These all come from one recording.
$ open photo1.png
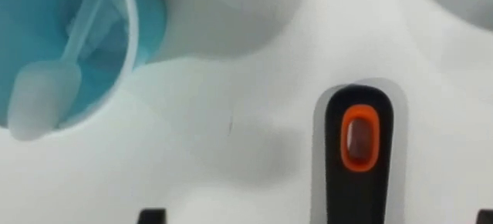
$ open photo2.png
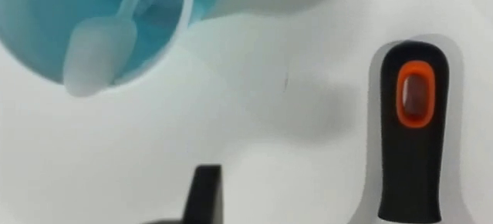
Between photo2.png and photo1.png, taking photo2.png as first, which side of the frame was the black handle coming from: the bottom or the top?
the top
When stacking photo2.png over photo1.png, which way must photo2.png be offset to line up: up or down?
down
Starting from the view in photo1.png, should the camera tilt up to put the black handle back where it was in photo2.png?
no
